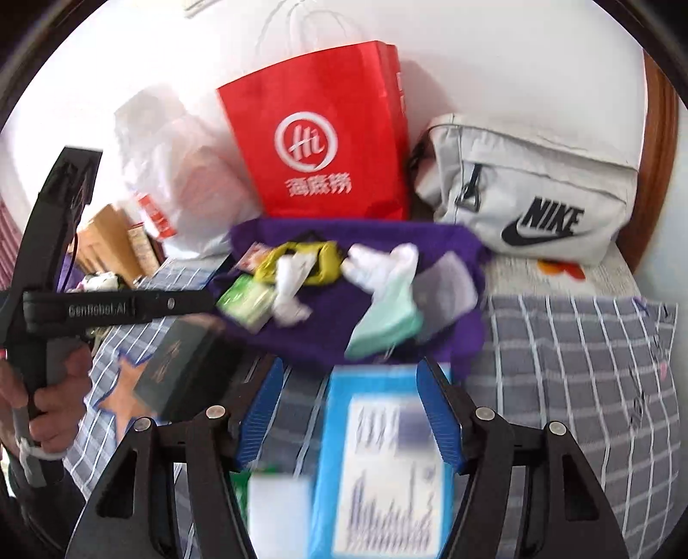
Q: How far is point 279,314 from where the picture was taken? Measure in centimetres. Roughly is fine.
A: around 29 cm
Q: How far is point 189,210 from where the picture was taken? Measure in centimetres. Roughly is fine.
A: around 34 cm
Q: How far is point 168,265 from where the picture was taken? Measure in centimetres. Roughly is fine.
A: around 45 cm
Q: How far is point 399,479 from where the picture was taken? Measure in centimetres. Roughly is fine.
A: around 13 cm
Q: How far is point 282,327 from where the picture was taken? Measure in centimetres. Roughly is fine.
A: around 29 cm
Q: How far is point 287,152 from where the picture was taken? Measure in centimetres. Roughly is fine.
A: around 31 cm
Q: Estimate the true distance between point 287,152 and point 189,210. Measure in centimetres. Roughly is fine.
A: around 17 cm
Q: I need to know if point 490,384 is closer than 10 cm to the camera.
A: no
